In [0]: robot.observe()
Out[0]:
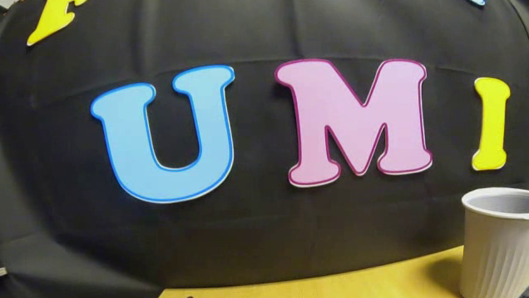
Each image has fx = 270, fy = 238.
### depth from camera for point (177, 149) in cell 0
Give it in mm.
511 millimetres

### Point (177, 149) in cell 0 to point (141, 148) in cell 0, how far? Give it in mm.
80 millimetres

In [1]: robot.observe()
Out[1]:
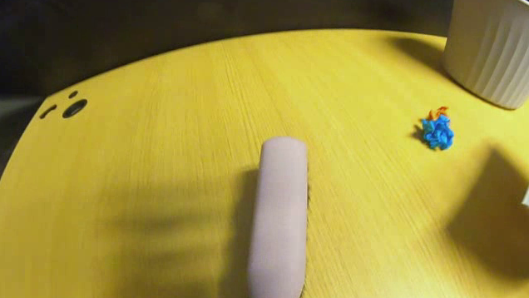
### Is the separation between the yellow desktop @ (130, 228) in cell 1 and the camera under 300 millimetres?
yes

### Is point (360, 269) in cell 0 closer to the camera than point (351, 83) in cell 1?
no

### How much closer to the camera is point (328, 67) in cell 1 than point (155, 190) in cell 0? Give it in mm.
150 millimetres

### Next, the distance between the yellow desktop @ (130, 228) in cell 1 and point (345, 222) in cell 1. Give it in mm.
184 millimetres

